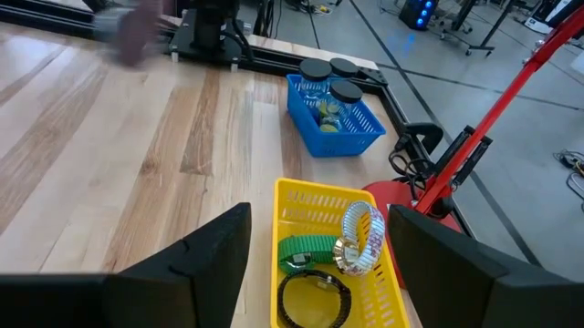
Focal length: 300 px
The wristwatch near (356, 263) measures 44 millimetres across.
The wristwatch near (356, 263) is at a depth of 281 millimetres.
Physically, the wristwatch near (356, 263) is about 70 millimetres in length.
